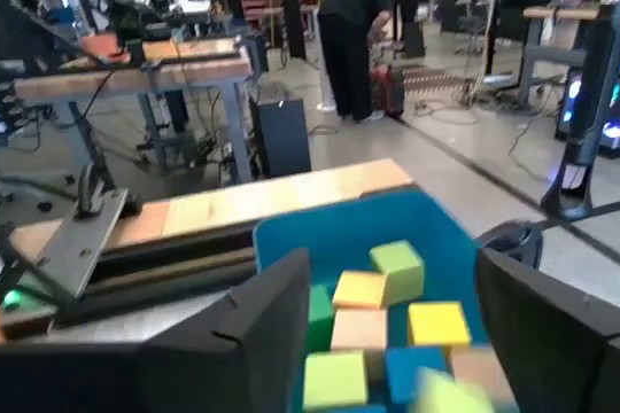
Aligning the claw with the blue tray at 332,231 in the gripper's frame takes 2.5 cm left and 5.6 cm down.
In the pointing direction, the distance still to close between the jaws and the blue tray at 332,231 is 14.8 cm.
